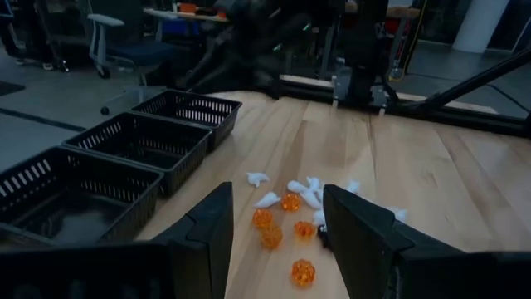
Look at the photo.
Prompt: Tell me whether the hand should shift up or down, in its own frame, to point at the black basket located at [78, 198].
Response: down

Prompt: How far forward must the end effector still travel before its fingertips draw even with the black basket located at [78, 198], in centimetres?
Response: 18.5 centimetres

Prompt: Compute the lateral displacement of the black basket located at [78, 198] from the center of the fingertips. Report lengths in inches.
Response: left: 9.4 inches

